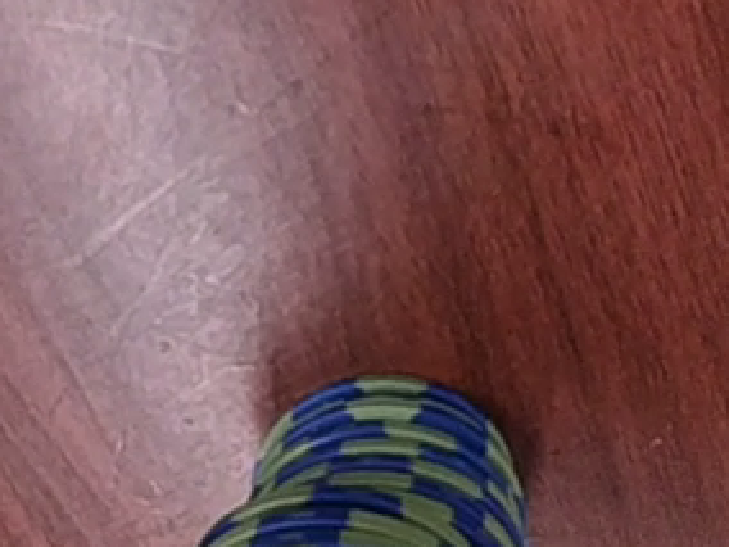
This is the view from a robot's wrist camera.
What's the depth of the spot at (411, 6) in this frame? (Unit: inches)
4.3
Let me know the depth of the spot at (601, 499). (Unit: inches)
5.1
Where along the depth axis is the spot at (250, 132), counting from the camera? (Unit: inches)
4.6
How far away does the spot at (460, 383) sit from the point where this was shot? (Unit: inches)
4.9
From the camera, how far is the spot at (309, 263)? (Unit: inches)
4.8
Let me check the distance from the spot at (601, 499) to the spot at (471, 237). (Unit: inches)
1.9
Report the depth value at the spot at (471, 237). (Unit: inches)
4.7
